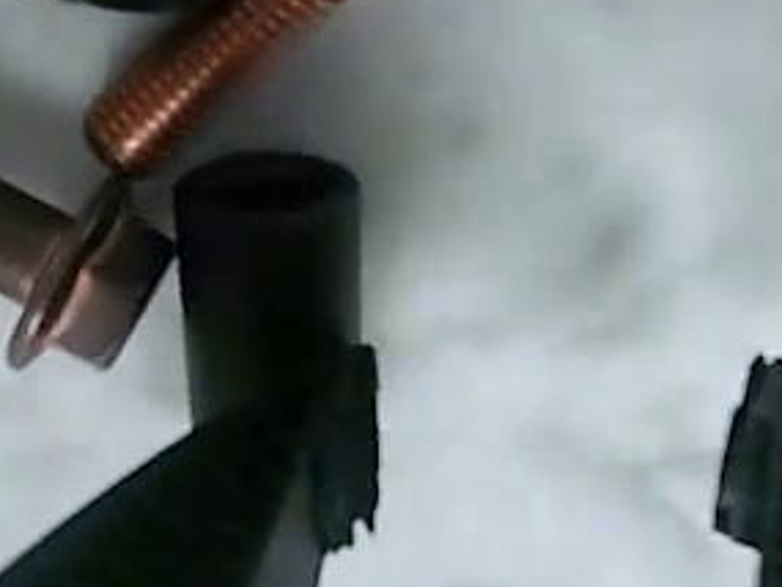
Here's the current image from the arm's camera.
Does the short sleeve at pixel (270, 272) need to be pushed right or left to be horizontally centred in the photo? Right
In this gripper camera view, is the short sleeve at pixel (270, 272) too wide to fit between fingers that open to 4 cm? No
